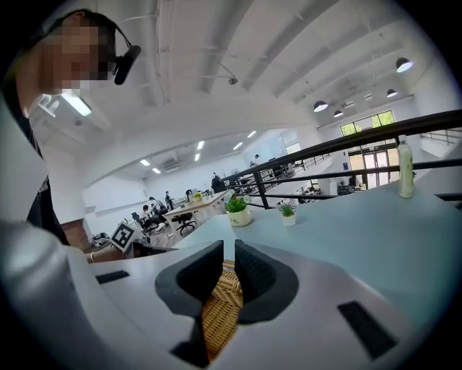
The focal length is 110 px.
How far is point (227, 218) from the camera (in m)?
0.701
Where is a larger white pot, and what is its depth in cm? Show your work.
Pixel: (240, 219)
Opposite edges: (230, 220), (251, 215)
Apparent size = √((251 − 230)² + (220 − 215)²) = 22 px
Physical size ≈ 10.9 cm
Distance from the camera = focal length × physical size ÷ apparent size = 110 × 10.9 ÷ 22 = 54.5 cm
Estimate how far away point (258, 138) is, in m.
5.211
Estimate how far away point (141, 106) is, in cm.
185.2
